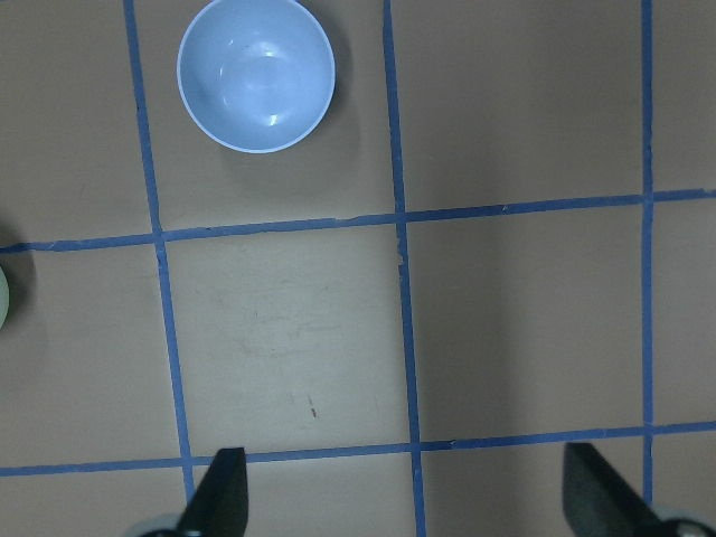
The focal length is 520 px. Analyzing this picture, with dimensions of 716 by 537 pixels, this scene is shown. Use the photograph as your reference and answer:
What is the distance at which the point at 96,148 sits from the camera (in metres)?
0.51

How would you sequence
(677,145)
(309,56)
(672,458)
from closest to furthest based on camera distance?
(309,56) < (677,145) < (672,458)

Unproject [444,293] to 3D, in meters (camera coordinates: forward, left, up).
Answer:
(0.522, -0.084, -0.023)

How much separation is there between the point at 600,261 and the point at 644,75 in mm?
181

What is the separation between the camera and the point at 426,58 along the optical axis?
1.615 feet

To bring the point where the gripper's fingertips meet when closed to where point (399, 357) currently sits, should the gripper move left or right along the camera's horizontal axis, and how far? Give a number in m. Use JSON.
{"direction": "right", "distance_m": 0.027}

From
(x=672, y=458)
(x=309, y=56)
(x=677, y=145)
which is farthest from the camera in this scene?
(x=672, y=458)

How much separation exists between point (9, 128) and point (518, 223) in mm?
508

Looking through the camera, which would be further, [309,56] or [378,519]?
[378,519]

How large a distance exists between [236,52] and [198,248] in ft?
0.63

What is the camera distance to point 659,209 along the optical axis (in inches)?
20.01

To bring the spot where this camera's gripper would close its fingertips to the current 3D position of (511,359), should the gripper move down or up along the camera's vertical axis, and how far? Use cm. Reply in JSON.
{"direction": "down", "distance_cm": 3.3}

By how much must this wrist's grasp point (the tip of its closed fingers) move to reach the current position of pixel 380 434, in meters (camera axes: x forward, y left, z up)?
(0.382, -0.008, -0.114)

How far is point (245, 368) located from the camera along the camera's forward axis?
1.754 feet

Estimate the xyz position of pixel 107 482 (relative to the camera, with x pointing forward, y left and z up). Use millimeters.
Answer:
(553, 270, -227)

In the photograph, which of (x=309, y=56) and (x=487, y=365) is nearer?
(x=309, y=56)

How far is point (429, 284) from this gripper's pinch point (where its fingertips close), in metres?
0.37

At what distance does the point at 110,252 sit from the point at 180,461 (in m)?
0.23

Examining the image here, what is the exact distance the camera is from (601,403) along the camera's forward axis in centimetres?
53.5

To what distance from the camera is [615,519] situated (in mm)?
114

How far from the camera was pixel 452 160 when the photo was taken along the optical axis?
504mm

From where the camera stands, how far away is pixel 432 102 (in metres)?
0.50

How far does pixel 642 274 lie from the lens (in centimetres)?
51.7

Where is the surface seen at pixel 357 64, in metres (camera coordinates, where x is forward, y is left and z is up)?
(0.494, 0.003, 0.197)

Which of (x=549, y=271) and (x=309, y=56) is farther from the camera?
(x=549, y=271)

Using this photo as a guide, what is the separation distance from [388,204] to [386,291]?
0.286ft

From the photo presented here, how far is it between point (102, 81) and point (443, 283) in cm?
38.6
